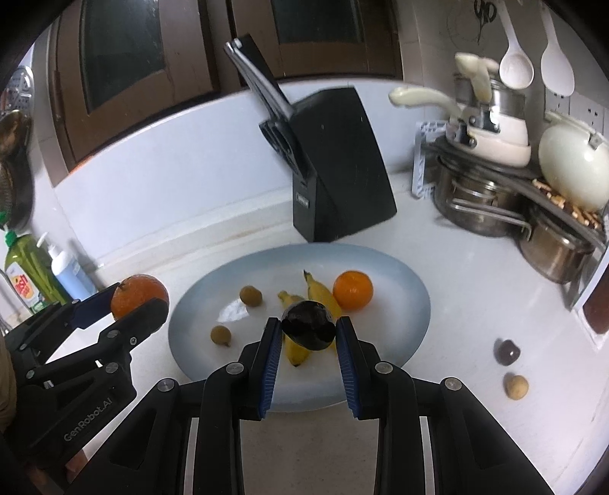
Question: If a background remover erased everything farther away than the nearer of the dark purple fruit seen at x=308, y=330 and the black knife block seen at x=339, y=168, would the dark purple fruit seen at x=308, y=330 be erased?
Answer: no

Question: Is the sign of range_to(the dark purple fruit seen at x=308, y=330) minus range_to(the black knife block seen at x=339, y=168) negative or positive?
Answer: negative

